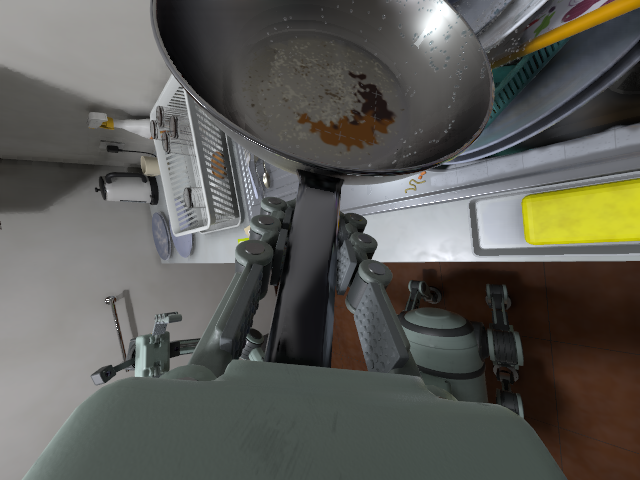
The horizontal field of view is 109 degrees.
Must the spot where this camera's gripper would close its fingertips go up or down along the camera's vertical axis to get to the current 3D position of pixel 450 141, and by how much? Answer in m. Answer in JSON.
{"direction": "up", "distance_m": 0.072}

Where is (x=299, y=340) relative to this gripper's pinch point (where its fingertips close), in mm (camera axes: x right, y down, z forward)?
(-3, 56, -51)

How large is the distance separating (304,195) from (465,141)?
5.25 inches

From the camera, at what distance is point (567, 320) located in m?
0.910

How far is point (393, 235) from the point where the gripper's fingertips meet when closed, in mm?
294

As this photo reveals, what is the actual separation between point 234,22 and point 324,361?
30.2 cm

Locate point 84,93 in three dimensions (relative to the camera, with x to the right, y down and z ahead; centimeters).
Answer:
(-72.7, -45.3, 70.5)

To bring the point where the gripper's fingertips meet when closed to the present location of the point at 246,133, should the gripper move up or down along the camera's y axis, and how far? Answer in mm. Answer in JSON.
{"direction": "up", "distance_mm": 48}

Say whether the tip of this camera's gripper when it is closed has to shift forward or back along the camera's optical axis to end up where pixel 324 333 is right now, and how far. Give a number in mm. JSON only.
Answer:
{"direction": "back", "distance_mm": 48}

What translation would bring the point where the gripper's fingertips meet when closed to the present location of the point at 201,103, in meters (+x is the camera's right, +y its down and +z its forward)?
(-0.063, -0.066, -0.017)

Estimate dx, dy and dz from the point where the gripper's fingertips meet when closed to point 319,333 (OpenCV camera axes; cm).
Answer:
(0.5, 5.4, -4.8)

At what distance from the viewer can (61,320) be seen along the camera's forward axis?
3.671 ft

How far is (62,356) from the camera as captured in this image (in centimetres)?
111.3

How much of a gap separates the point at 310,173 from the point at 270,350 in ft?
0.334

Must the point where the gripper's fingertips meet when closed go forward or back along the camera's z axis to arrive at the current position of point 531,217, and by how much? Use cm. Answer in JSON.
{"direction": "forward", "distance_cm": 11.2}

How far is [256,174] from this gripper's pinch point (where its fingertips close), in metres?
0.537

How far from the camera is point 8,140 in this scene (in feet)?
2.927

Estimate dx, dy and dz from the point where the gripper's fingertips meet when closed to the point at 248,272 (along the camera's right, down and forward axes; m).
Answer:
(-0.020, 0.024, -0.067)

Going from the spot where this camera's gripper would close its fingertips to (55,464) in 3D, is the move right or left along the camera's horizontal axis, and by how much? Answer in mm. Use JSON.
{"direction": "left", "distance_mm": 26}

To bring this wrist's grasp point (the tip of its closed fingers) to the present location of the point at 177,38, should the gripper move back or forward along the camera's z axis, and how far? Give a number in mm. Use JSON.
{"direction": "forward", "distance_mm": 20}
